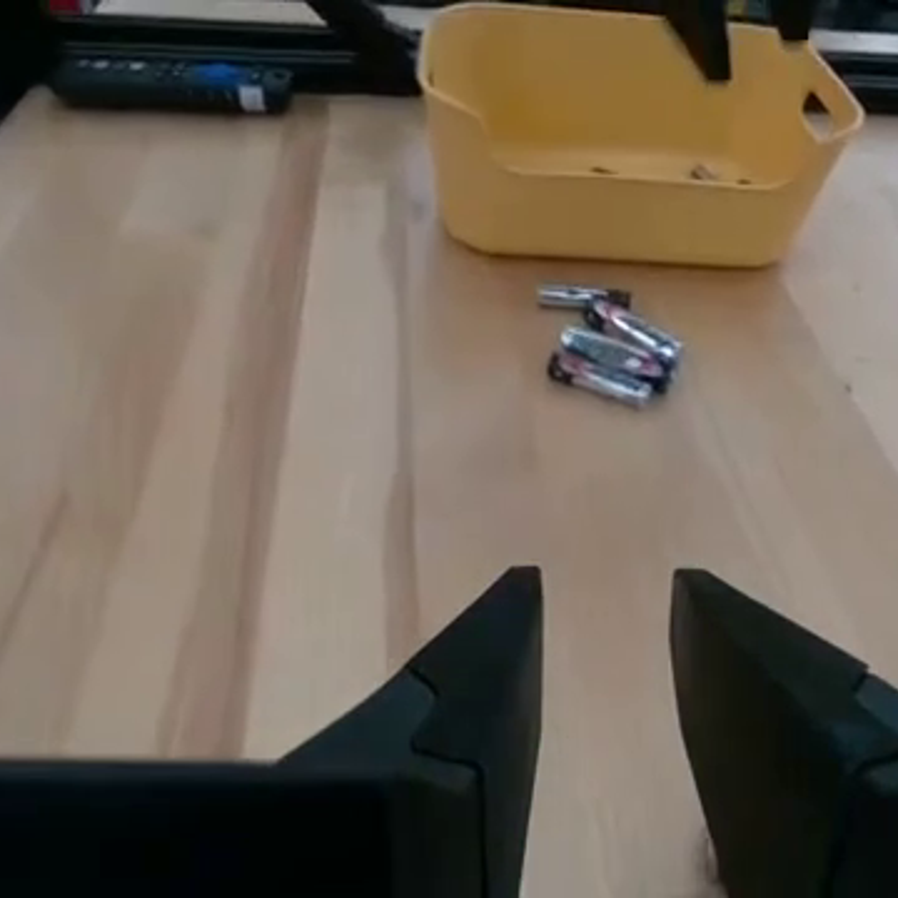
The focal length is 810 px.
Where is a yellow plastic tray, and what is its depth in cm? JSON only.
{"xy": [604, 103], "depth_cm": 45.7}
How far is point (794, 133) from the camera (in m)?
0.43
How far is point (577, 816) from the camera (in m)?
0.21
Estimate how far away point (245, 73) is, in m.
0.48
